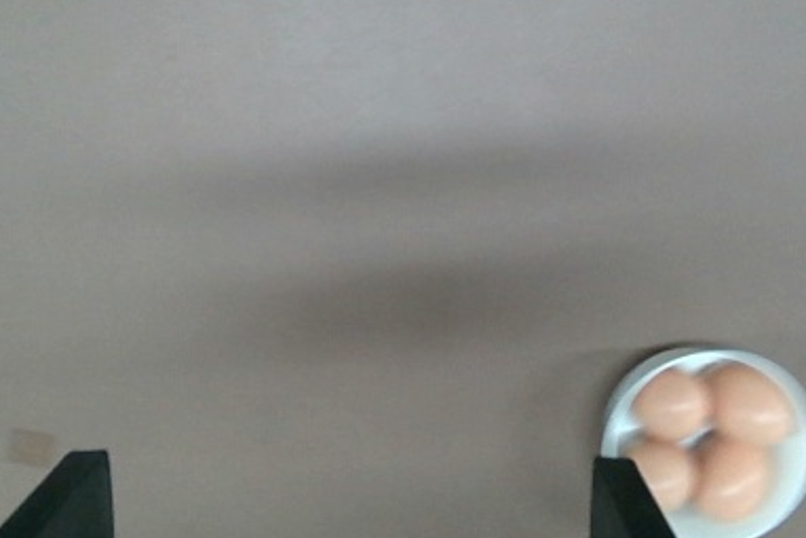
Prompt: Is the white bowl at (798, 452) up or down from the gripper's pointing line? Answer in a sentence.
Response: Move the gripper down.

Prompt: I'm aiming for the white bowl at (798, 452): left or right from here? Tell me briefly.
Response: The white bowl at (798, 452)? right.

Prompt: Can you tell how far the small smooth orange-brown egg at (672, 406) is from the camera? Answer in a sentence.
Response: It's 457 mm away.

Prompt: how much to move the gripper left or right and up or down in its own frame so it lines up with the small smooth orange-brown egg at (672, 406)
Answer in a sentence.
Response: You'd move 159 mm right and 103 mm down.

